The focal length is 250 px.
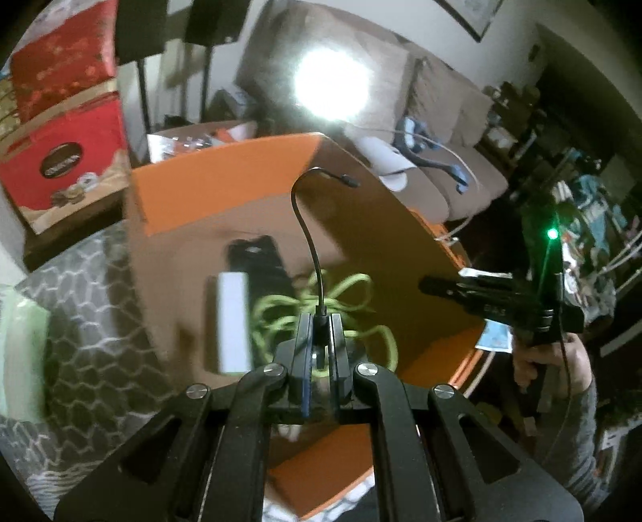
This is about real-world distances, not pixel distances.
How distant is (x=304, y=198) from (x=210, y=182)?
14.4cm

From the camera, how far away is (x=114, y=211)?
0.46 metres

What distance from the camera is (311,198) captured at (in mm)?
348

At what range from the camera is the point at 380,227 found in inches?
11.55

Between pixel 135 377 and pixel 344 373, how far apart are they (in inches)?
8.32

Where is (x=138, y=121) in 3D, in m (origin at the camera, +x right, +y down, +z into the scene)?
(-0.711, -0.542, 0.668)

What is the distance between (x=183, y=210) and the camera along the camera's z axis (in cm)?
25.1

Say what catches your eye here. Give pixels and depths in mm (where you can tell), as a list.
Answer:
- white box (233, 321): 203 mm
- tangled green cable (357, 281)
- open orange cardboard box (225, 189): 272 mm
- patterned cloth (92, 361)
- thin black cable (299, 217)

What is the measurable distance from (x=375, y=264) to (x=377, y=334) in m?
0.09

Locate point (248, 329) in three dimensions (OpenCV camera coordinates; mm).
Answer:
(-62, 61, 206)

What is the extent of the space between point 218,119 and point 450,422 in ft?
3.70

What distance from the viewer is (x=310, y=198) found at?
13.77 inches

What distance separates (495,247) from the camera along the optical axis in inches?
63.29

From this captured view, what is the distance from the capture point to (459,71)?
1.32 m

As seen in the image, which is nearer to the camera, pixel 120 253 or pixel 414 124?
pixel 120 253

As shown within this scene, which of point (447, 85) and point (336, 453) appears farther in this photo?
point (447, 85)

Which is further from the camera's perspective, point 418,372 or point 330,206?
point 330,206

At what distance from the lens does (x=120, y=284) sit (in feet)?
0.67
